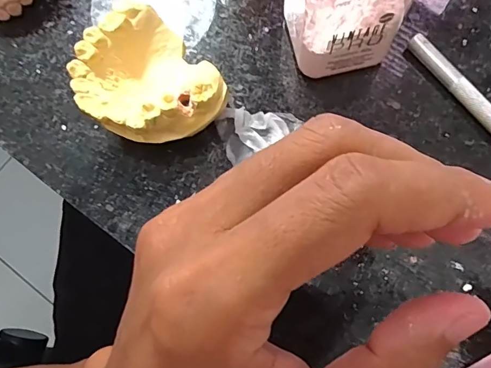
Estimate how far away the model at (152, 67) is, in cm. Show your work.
Opposite edges: (86, 28), (198, 132)
True size ≈ 6.4 cm
Size in pixels = √((198 - 86)² + (132 - 28)²) = 153 px
Focal length ≈ 430 px
Distance = focal length · true size / size in pixels = 430 · 6.4 / 153 = 18.0 cm
